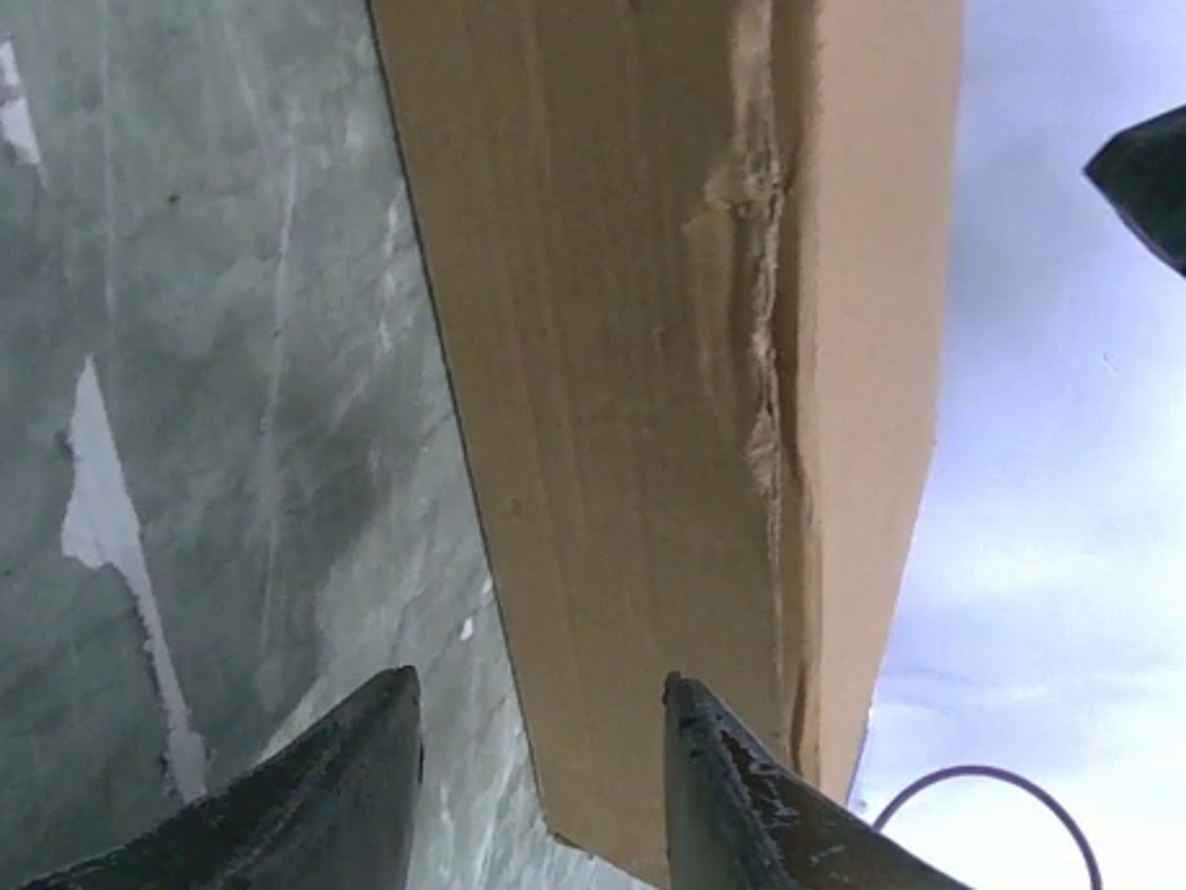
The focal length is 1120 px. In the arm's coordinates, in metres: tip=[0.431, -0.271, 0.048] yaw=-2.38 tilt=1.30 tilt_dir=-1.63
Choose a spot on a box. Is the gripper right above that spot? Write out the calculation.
Box: pixel (674, 96)
Going straight down, the gripper lands at: (334, 666)
Error right in the image: about -0.002 m
Error up in the image: about 0.074 m
Image right, in the arm's axes = (cos(yaw), sin(yaw)) = (cos(-2.38), sin(-2.38)) = (-0.724, -0.690)
Image up, in the arm's axes = (-sin(yaw), cos(yaw)) = (0.690, -0.724)
Move = error right * image right + error up * image up = -0.002 * (-0.724, -0.690) + 0.074 * (0.690, -0.724) = (0.053, -0.052) m
New position = tip + move = (0.431, -0.271) + (0.053, -0.052) = (0.484, -0.323) m
Distance to move = sqrt(0.053^2 + (-0.052)^2) = 0.074 m
Lined up (within 0.02 m)? 0.074 >= 0.02, so no
